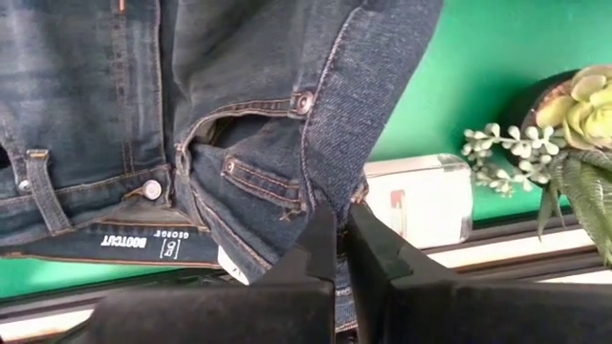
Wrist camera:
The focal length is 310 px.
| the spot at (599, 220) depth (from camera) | 23.8 centimeters. |
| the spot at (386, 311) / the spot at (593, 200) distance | 27.6 centimeters. |
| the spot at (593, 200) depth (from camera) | 24.1 centimeters. |
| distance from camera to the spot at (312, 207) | 11.0 centimeters. |
